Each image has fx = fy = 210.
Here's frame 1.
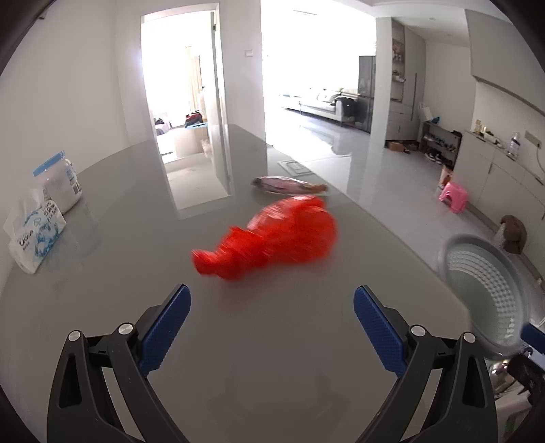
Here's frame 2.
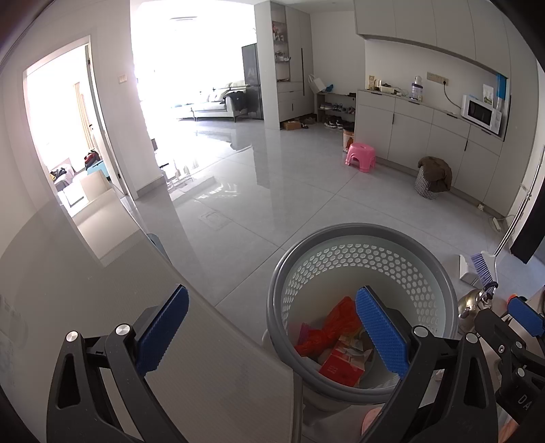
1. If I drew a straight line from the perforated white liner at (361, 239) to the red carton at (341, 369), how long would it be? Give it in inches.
8.1 inches
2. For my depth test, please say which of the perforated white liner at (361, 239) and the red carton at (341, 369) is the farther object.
the perforated white liner
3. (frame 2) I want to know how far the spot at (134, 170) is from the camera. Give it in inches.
71.4 inches
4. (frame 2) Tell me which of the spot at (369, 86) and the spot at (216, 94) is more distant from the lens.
the spot at (216, 94)
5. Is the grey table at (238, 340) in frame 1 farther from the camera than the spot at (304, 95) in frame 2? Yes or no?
no
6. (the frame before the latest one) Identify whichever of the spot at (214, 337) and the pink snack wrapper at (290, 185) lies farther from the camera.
the pink snack wrapper at (290, 185)
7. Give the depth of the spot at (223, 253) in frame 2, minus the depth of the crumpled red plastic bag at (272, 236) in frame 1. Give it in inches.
42.4 inches
